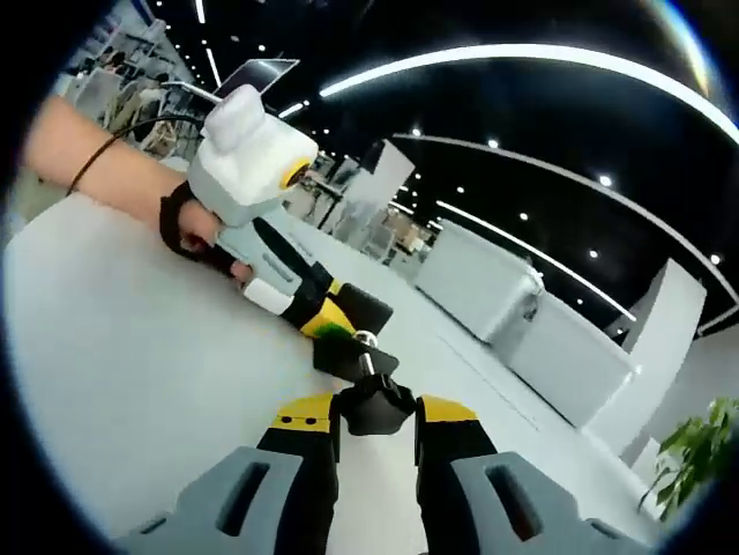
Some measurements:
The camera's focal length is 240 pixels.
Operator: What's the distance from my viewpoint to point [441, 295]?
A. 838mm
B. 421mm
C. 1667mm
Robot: A
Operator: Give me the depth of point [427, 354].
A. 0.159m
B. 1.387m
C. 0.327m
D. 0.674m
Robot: C
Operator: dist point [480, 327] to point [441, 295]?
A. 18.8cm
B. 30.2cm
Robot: A
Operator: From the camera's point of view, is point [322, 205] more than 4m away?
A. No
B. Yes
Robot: A
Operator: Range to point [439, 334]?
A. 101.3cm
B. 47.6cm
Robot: B
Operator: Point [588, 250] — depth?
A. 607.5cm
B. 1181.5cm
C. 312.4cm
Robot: C
